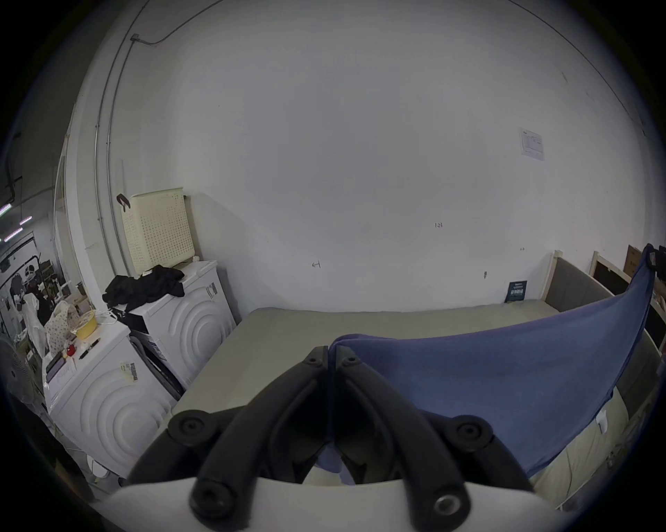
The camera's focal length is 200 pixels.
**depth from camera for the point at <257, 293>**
1203 mm

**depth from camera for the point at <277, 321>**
1017 mm

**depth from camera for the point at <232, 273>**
1179 mm

